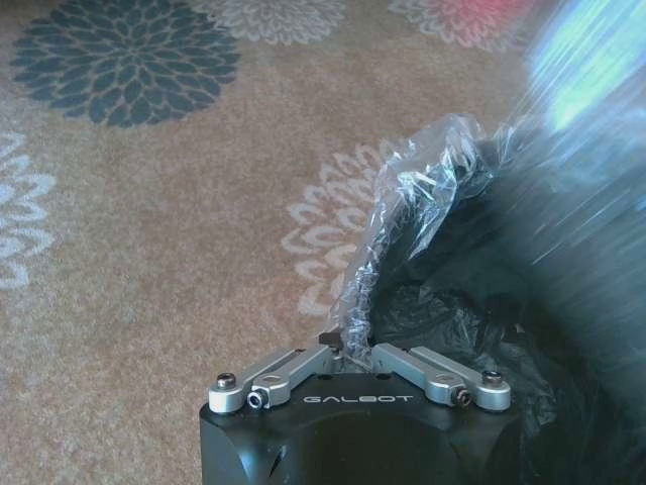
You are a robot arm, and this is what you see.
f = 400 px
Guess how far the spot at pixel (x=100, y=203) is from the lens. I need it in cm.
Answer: 55 cm
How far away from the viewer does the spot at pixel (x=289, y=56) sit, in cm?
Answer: 78 cm
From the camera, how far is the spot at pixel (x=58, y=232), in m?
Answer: 0.52 m
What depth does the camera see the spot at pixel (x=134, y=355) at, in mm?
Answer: 461 mm
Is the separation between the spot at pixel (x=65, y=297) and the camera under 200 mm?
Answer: no
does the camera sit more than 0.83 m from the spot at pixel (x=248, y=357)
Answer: no
